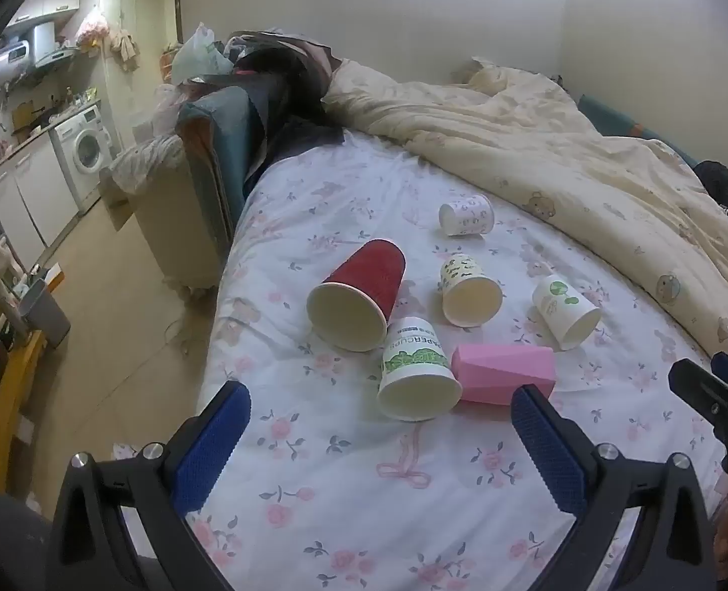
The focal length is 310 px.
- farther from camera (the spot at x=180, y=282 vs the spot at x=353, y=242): the spot at x=180, y=282
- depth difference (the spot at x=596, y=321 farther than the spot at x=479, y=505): 9.6 cm
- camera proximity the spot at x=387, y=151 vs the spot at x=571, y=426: the spot at x=571, y=426
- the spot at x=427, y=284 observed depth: 40.1 cm
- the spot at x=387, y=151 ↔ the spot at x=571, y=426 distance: 76.9 cm
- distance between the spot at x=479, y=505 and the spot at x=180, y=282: 104.2 cm
